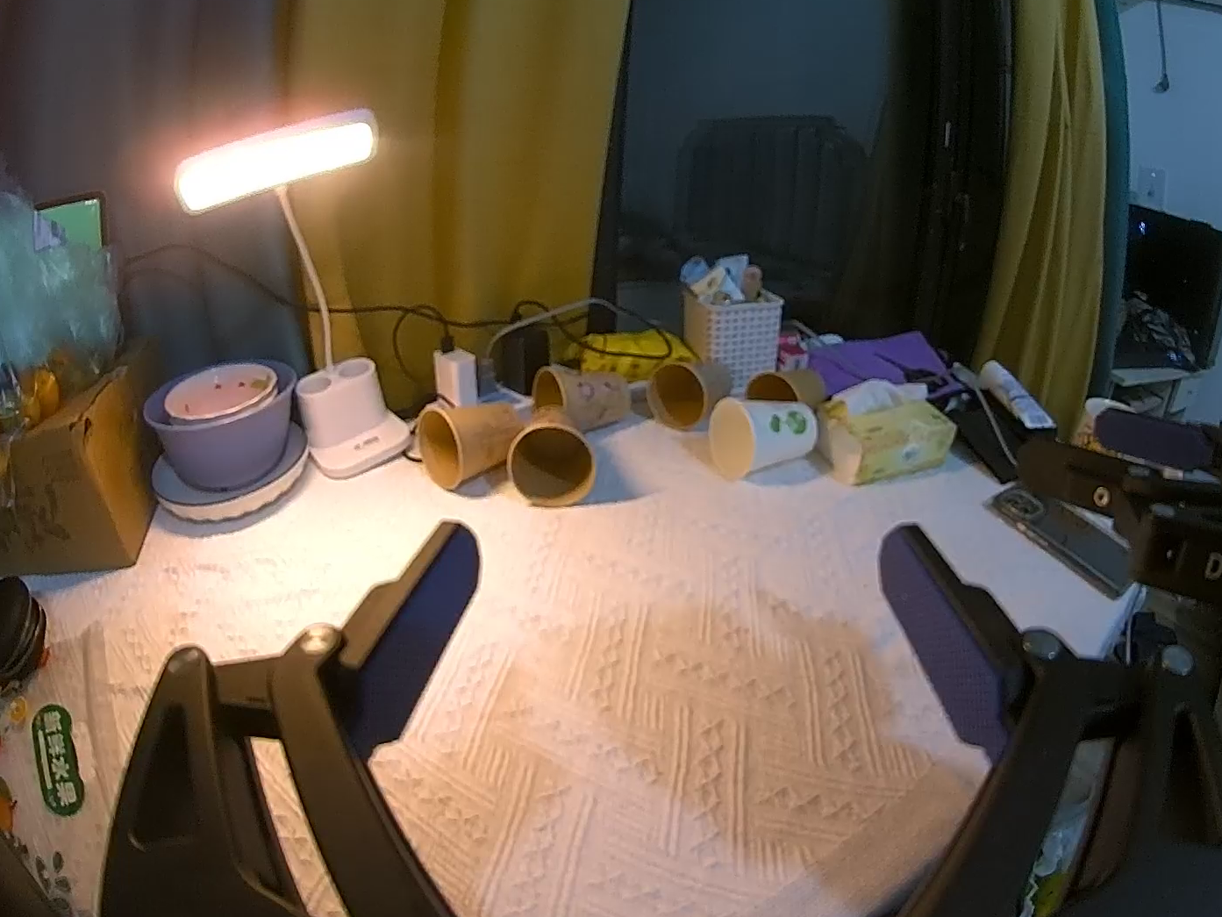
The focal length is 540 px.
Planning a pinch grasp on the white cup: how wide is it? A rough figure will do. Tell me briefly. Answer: Looks like 6cm.
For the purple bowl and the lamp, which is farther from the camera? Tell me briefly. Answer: The lamp, by depth.
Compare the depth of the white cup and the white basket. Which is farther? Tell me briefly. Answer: The white basket, I'd say.
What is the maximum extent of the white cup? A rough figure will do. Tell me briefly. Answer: About 10cm, I think.
